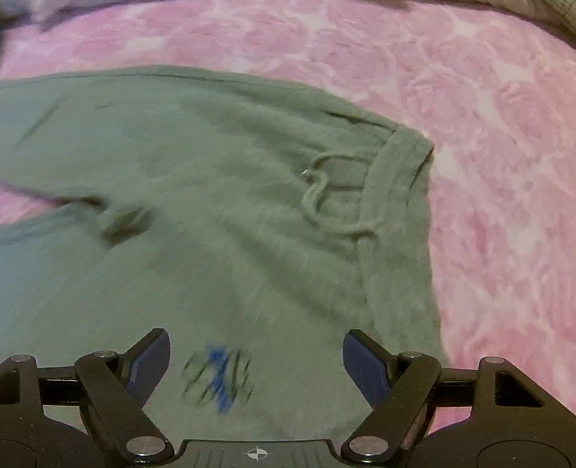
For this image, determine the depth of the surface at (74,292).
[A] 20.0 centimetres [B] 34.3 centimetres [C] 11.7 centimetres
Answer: B
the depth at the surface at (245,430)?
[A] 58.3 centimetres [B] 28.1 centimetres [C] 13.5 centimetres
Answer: B
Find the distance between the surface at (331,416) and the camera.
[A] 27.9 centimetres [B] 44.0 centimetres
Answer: A
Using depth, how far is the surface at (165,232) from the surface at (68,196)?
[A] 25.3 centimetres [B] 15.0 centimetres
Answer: B
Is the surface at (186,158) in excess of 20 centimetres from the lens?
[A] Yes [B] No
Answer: A
